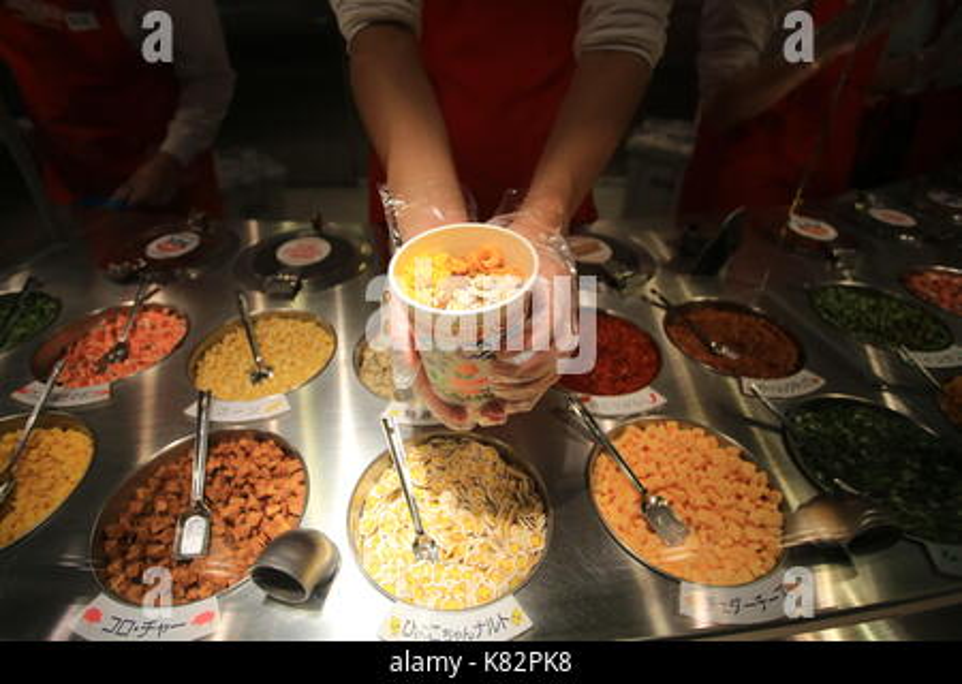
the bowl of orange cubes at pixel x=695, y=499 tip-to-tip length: 0.177 metres
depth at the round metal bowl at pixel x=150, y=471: 0.527 metres
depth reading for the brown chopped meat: 0.498 metres
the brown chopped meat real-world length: 0.180 metres
